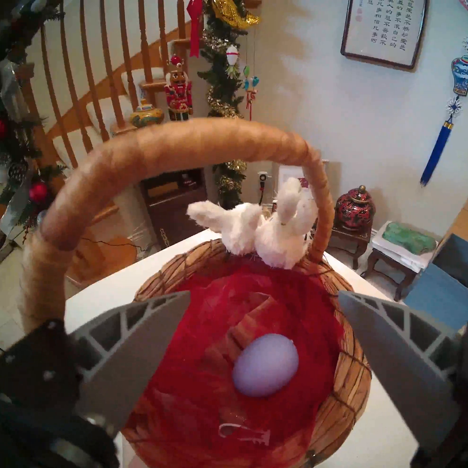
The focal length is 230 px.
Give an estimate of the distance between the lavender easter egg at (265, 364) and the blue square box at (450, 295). approximately 122.6 cm
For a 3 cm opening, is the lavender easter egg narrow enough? no
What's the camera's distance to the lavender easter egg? approximately 15.5 cm
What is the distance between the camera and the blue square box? approximately 97.7 cm
